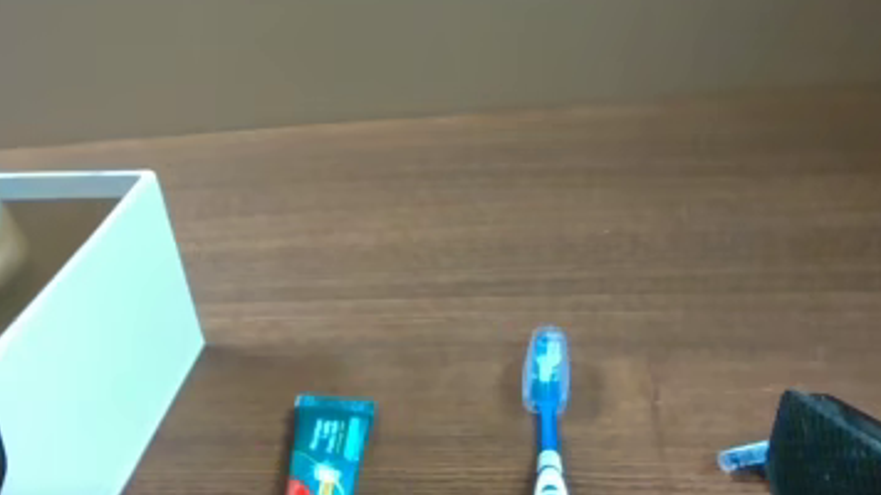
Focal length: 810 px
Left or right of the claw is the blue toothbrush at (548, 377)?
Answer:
right
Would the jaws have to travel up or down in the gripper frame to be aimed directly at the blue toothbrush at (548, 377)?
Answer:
down
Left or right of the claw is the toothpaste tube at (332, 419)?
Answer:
left
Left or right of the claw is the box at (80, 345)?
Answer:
left
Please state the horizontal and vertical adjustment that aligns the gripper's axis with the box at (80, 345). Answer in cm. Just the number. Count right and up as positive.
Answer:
[-12.4, -12.7]
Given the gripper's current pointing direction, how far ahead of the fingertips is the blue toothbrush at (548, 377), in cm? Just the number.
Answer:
18.8
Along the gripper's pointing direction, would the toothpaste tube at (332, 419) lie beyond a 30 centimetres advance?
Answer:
nope
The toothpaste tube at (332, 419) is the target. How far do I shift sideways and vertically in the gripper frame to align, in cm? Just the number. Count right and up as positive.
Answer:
[-3.2, -17.8]
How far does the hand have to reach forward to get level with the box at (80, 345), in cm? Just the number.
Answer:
16.8
